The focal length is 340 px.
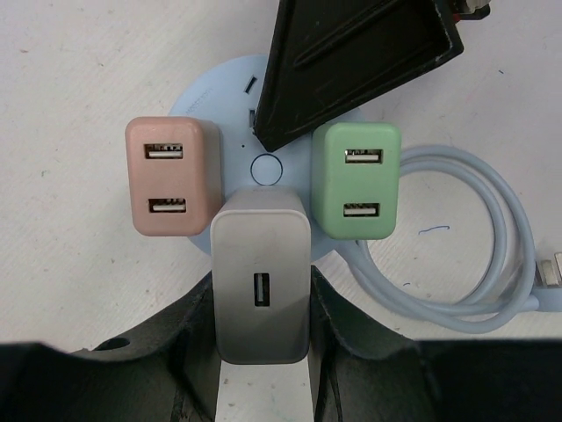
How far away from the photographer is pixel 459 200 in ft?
0.825

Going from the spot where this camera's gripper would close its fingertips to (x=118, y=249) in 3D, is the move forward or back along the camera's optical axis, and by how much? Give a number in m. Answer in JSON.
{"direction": "forward", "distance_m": 0.083}

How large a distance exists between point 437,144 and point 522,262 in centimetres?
10.6

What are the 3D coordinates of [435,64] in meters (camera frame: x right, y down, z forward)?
(0.048, -0.049, 0.111)

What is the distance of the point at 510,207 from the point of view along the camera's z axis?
0.253 metres

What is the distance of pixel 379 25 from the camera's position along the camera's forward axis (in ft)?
0.378

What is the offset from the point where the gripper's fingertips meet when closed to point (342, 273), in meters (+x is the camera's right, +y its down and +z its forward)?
(0.047, 0.018, 0.092)

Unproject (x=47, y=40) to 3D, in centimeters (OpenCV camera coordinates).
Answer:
(-17.0, -12.4, 24.1)

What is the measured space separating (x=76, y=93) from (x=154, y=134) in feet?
0.587

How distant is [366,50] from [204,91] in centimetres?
7.3

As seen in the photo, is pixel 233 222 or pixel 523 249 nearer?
pixel 233 222

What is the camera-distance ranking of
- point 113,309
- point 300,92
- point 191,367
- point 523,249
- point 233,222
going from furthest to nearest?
point 523,249
point 113,309
point 300,92
point 233,222
point 191,367

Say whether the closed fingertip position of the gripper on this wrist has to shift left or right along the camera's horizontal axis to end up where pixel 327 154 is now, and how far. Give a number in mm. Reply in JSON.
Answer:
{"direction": "right", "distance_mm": 21}

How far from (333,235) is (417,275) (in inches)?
6.11

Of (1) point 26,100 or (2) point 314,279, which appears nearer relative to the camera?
(2) point 314,279

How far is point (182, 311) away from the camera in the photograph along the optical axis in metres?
0.095

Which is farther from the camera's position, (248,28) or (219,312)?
(248,28)

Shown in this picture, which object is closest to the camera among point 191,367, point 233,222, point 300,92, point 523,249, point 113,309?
point 191,367

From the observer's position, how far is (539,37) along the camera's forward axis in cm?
26.9

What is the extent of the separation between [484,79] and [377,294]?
0.185 metres

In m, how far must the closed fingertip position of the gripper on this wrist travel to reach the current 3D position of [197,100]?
0.081

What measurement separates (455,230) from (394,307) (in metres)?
0.072

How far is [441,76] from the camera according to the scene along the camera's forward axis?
0.260m

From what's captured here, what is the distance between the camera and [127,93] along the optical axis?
24.1 cm

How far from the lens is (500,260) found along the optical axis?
0.247 meters

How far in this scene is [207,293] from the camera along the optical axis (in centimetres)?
11.1

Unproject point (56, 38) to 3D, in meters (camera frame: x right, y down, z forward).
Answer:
(-0.164, -0.125, 0.242)
